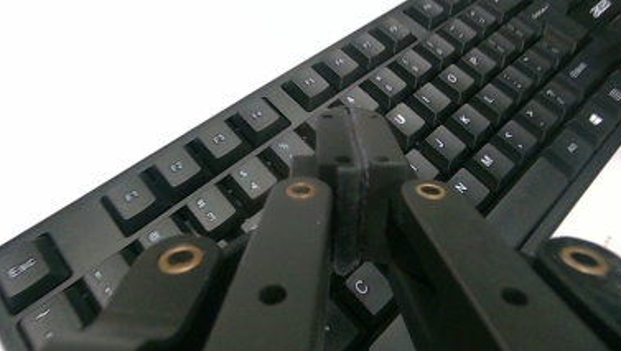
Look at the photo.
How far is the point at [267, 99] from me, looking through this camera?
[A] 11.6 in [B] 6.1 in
[B] 6.1 in
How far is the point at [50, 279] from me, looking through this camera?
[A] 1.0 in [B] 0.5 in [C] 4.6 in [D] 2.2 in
[C] 4.6 in
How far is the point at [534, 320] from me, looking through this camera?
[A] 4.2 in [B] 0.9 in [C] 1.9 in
[C] 1.9 in
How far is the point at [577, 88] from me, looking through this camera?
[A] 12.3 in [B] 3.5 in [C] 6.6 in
[C] 6.6 in
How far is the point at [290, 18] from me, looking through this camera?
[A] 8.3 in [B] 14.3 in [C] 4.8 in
[A] 8.3 in
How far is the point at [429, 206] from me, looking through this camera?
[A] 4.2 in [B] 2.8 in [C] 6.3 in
[B] 2.8 in
